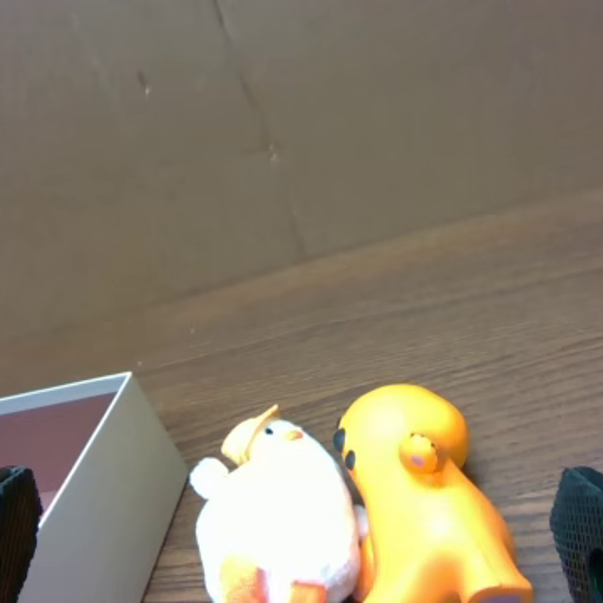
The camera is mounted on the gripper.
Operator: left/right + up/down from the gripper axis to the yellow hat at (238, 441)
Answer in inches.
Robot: Aligning the claw with the yellow hat at (238, 441) in the gripper frame takes 1.2 in left and 5.5 in down.
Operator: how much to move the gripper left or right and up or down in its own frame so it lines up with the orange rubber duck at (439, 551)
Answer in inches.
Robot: Move the gripper 2.2 in right and 3.9 in down.
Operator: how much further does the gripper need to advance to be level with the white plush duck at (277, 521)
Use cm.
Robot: The white plush duck at (277, 521): 10.6 cm.
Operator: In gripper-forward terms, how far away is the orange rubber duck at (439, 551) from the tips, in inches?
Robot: Around 2.9 in forward.
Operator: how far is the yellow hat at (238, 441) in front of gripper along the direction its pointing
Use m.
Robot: Around 0.188 m to go.
